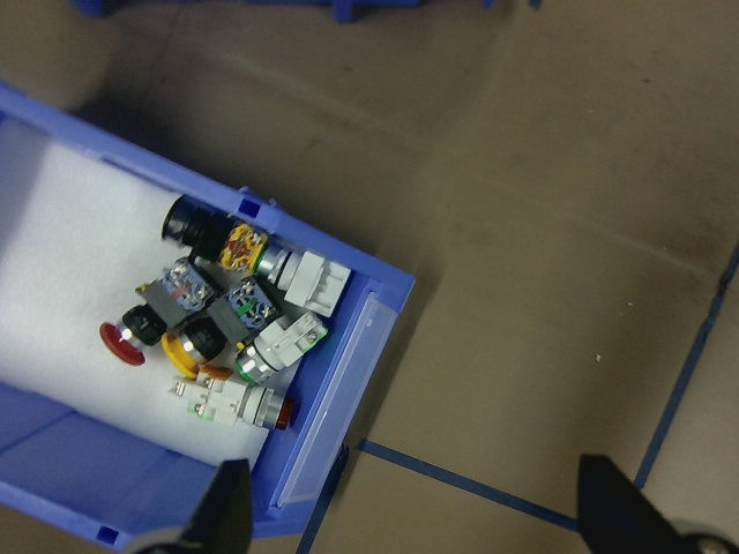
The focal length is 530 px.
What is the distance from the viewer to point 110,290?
0.387m

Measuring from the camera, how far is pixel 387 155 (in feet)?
1.378

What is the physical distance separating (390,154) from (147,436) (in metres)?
0.282

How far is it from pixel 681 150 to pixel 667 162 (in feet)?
0.049

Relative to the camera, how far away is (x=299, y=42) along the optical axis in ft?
1.354

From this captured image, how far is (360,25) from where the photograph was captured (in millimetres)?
415

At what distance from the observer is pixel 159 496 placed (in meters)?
0.335

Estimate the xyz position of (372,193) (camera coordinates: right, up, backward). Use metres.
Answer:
(-0.001, 0.065, -0.421)

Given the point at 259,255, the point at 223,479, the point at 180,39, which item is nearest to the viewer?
the point at 223,479

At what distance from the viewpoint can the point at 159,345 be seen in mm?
388

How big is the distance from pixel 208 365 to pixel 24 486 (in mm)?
128

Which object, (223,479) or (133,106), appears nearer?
(223,479)

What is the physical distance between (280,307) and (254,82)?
0.180 meters

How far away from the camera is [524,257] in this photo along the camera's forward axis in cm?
42.9

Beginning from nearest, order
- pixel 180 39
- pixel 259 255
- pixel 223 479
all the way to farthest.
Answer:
pixel 223 479, pixel 259 255, pixel 180 39

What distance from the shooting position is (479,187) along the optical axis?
1.394 feet

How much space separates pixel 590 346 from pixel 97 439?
14.87 inches

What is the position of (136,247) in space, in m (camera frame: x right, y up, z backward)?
(-0.172, 0.021, -0.387)

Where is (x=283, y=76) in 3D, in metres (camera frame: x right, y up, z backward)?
(-0.070, 0.155, -0.413)

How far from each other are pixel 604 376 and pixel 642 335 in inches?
1.82

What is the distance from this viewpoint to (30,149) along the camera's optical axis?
37.8 centimetres

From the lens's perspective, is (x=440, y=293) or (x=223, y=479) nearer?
(x=223, y=479)

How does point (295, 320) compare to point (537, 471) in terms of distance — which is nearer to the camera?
point (295, 320)
